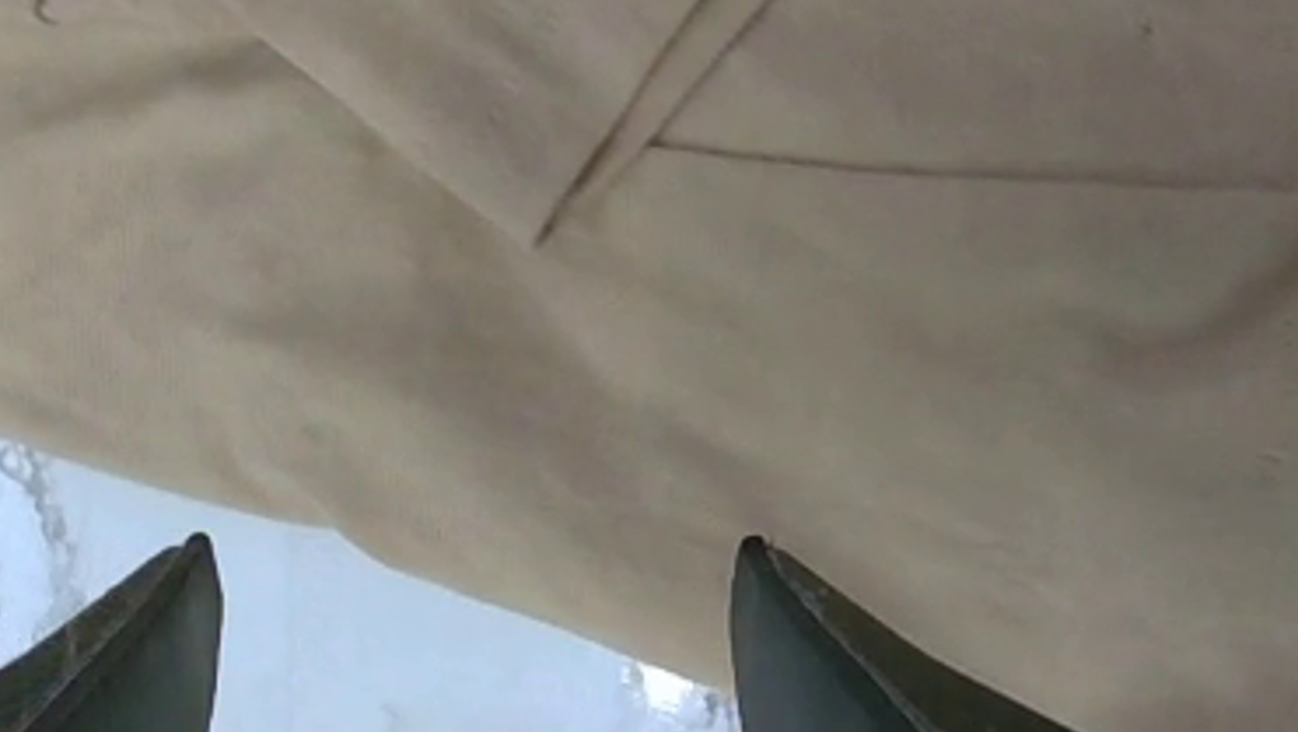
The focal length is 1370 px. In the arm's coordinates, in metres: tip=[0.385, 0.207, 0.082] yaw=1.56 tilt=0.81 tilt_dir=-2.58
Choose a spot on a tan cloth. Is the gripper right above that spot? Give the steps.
Tan cloth: pixel (547, 71)
Spot straight below the gripper: (691, 449)
Gap right in the picture ≈ -0.023 m
Gap up in the picture ≈ 0.056 m
Picture right, in the arm's axes = (cos(yaw), sin(yaw)) = (cos(1.56), sin(1.56)) = (0.011, 1.000)
Picture up, in the arm's axes = (-sin(yaw), cos(yaw)) = (-1.000, 0.011)
Move = gap right · picture right + gap up · picture up = -0.023 · (0.011, 1.000) + 0.056 · (-1.000, 0.011) = (-0.056, -0.022) m
New position = tip + move = (0.385, 0.207) + (-0.056, -0.022) = (0.329, 0.185) m
Length of the move = √((-0.056)² + (-0.022)²) = 0.060 m
Lined up (within 0.02 m)? 0.060 ≥ 0.02, so no
